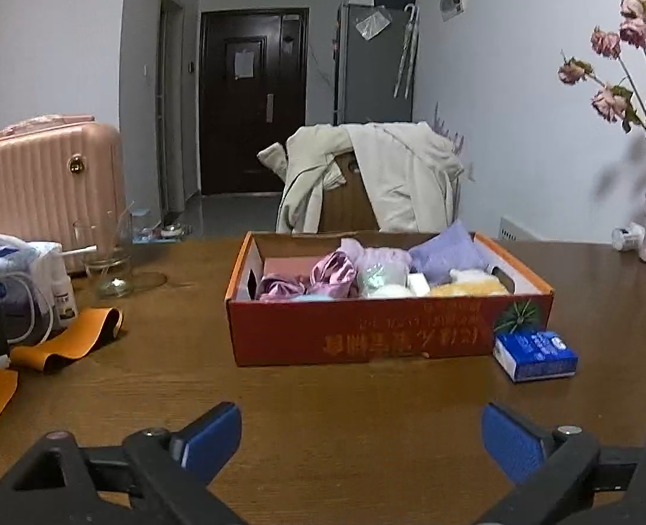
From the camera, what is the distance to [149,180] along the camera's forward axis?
329.9 centimetres

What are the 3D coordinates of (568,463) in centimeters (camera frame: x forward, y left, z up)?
(7.4, -5.0, -4.1)

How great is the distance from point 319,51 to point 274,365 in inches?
184.02

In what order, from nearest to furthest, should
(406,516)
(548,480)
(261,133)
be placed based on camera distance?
(548,480) → (406,516) → (261,133)

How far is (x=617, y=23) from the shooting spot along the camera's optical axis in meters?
0.87

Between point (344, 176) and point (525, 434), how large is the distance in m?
1.24

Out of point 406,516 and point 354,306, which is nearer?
point 406,516

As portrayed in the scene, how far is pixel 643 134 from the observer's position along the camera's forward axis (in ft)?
2.79

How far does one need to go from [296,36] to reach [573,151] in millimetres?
3980

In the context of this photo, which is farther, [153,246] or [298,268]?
[153,246]

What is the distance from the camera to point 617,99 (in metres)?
0.67

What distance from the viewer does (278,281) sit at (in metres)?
0.51

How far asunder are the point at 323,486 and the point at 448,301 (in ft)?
0.69

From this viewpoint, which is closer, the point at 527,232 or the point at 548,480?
the point at 548,480

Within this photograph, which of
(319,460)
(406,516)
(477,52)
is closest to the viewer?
(406,516)

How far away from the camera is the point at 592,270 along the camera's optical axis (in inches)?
26.99

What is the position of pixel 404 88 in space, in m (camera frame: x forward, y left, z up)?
(3.022, -0.568, 1.282)

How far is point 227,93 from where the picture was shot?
14.904 ft

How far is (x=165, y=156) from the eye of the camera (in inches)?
151.96

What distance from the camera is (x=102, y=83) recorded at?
95.83 inches

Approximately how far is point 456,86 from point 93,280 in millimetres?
2139

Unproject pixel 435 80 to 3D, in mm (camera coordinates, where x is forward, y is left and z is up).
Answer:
(2535, -676, 1147)

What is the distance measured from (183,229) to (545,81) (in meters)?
2.81
